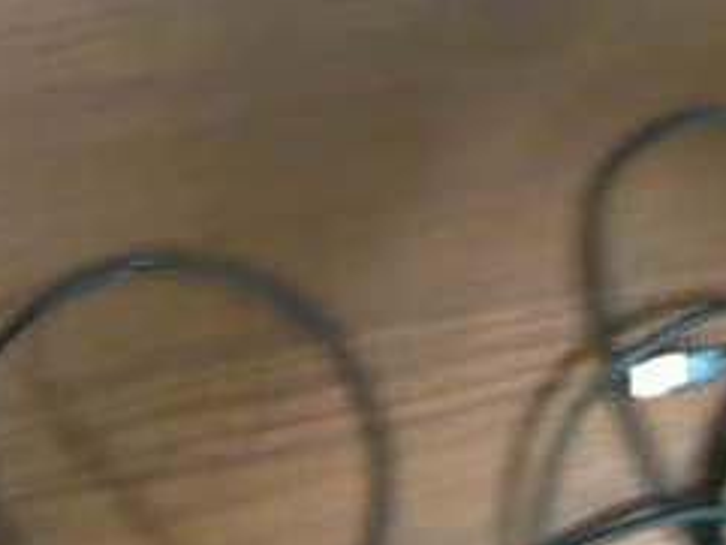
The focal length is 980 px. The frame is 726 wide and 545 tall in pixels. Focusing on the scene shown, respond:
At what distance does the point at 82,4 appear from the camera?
1.344 feet

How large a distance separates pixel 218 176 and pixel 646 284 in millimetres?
180

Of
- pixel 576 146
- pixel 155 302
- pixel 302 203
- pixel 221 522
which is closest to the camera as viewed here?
pixel 221 522

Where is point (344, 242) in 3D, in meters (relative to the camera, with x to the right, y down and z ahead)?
(-0.006, -0.011, 0.390)

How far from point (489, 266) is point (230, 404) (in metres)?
0.118

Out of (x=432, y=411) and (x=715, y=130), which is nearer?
(x=432, y=411)

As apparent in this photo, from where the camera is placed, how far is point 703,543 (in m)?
0.367

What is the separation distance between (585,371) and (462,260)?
0.067 metres

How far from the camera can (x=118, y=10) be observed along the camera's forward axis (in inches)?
16.21

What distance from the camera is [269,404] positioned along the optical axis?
0.361m

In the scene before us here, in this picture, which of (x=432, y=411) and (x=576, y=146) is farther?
(x=576, y=146)

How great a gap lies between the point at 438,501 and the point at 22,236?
18.2 cm

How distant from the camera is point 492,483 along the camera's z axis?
0.363 metres

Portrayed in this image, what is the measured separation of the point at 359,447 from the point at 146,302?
96 millimetres

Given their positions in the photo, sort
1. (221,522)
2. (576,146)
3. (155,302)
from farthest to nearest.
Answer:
(576,146), (155,302), (221,522)

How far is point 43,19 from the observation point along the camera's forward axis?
405mm

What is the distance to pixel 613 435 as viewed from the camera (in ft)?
1.239

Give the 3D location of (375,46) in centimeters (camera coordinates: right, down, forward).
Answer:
(0.6, -9.5, 42.4)

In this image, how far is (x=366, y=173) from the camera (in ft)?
1.320

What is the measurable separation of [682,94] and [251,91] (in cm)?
19.2

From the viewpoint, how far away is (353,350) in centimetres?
37.4

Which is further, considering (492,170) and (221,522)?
(492,170)

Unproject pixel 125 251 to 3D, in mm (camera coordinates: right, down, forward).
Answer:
(-88, -7, 375)
